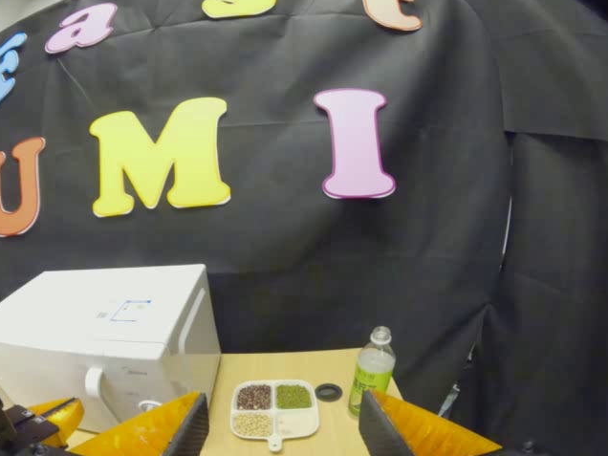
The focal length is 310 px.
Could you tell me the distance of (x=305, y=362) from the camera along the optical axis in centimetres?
62.1

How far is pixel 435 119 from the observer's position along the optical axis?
2.251ft

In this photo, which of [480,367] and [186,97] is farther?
[480,367]

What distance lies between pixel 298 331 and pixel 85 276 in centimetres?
56.0

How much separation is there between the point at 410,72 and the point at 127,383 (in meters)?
0.922

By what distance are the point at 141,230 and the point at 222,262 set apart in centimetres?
22.7

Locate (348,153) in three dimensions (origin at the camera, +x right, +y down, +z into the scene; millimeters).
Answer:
(105, -200, 689)

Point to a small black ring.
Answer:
(329, 392)

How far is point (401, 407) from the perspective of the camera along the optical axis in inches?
4.08

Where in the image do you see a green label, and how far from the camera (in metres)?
(372, 371), 0.401 metres

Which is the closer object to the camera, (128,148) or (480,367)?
(128,148)

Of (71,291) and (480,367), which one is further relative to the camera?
(480,367)

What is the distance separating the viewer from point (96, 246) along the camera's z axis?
656 millimetres

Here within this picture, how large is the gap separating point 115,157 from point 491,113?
99.3 centimetres

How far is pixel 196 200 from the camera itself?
0.688 metres

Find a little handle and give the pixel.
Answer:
[276, 445]

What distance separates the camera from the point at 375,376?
39.9 cm

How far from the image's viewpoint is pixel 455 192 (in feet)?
2.366

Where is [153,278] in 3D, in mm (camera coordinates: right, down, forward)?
(-282, 100, 513)

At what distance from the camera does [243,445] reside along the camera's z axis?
1.212 ft
